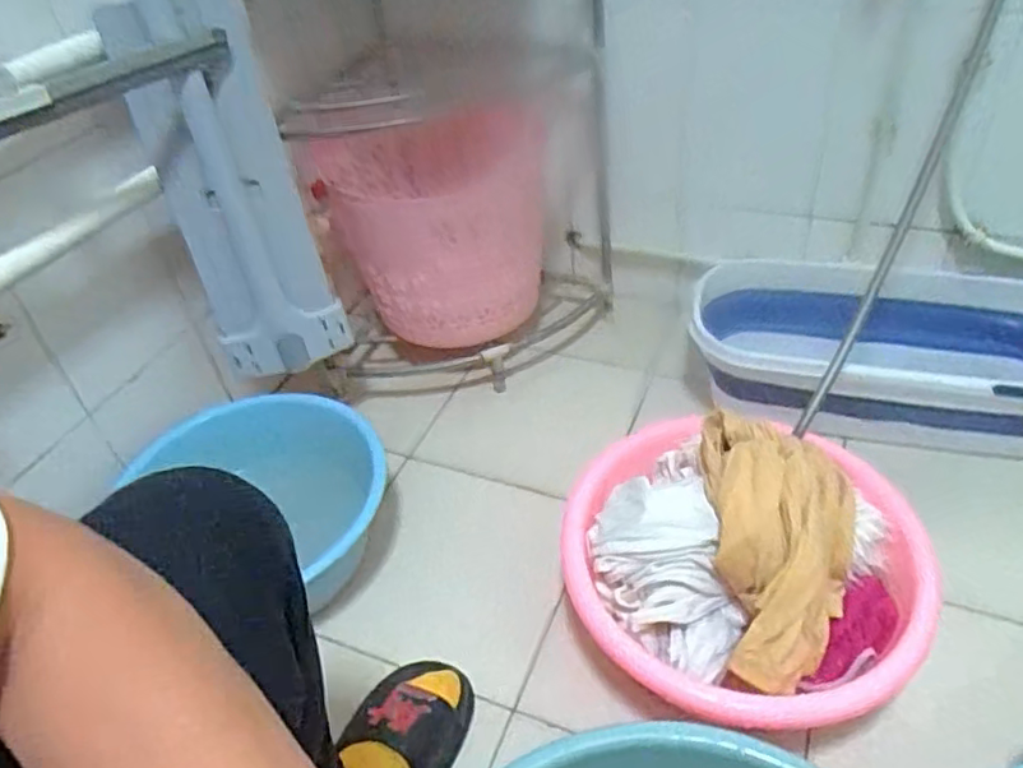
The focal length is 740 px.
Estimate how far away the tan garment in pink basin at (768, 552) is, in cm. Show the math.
Edges: (756, 419), (793, 693)
Physical size ≈ 27.7 cm
Size in pixels = √((793 − 756)² + (693 − 419)²) = 276 px
Depth = focal length × physical size ÷ size in pixels = 740 × 27.7 ÷ 276 = 74.3 cm
